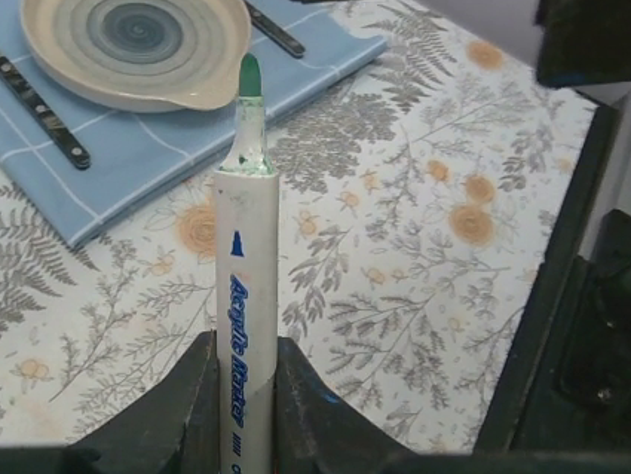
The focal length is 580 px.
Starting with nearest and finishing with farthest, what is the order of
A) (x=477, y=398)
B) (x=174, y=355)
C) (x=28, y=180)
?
(x=174, y=355) → (x=28, y=180) → (x=477, y=398)

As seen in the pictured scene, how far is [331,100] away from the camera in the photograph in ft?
1.726

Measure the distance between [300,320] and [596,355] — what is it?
229 mm

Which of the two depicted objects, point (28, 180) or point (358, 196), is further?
point (358, 196)

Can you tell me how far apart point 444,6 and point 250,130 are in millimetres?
605

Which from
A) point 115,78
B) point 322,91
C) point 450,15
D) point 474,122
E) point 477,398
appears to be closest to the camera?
point 477,398

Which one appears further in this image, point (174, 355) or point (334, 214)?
point (334, 214)

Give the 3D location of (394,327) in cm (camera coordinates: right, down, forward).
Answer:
(5.6, 6.6, 42.5)

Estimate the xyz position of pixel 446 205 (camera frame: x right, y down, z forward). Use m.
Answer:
(0.107, -0.025, 0.500)

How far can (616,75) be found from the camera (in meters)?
0.083

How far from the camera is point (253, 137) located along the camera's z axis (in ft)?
0.340

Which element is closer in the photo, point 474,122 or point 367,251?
point 367,251

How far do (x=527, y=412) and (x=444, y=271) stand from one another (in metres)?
0.118

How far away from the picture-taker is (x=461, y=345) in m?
0.434

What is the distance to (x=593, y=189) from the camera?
1.855ft

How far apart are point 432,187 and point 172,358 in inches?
10.42

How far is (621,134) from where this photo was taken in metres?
0.619

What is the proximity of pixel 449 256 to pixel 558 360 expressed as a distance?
11.2 cm

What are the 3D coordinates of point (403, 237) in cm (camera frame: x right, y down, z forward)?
(6.8, 0.1, 47.0)

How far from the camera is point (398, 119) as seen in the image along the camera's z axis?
53.7 centimetres

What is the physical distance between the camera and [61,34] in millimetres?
459

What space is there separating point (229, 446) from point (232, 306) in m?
0.030

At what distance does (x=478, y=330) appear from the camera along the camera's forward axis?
44.5 cm
